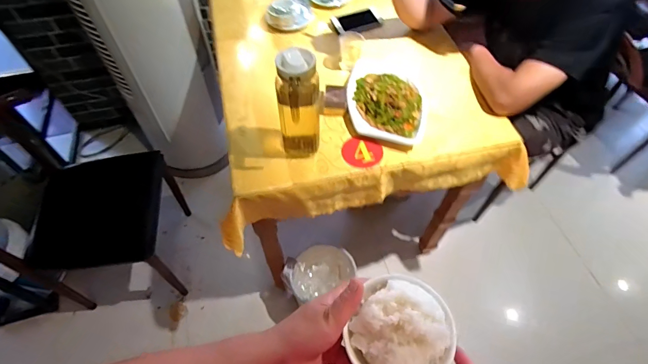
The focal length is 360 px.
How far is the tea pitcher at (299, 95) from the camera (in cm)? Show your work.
Opposite edges: (297, 47), (297, 156)
Physical size ≈ 22.6 cm
Size in pixels = 156 - 47 = 109 px
Distance = focal length · physical size / size in pixels = 360 · 22.6 / 109 = 74.6 cm
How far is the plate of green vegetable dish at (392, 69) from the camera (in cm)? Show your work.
Opposite edges: (387, 61), (387, 142)
Physical size ≈ 19.9 cm
Size in pixels = 142 - 61 = 81 px
Distance = focal length · physical size / size in pixels = 360 · 19.9 / 81 = 88.4 cm
